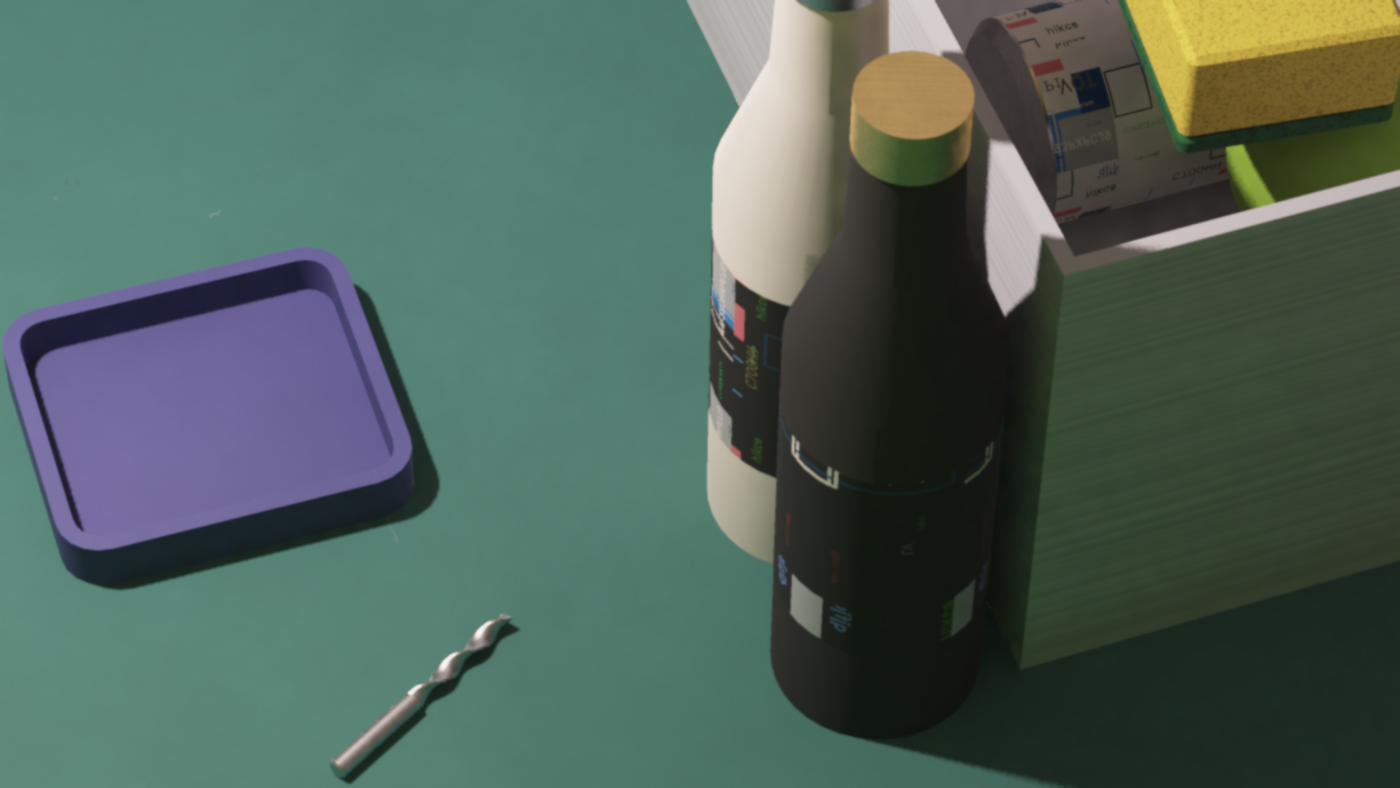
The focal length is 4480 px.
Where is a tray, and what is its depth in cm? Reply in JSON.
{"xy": [207, 415], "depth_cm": 132.9}
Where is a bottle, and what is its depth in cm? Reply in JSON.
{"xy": [890, 425], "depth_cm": 115.4}
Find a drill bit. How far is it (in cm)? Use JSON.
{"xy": [413, 700], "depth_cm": 126.0}
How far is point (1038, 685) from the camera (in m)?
1.27
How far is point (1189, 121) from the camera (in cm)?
124.7
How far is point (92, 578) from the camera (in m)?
1.29
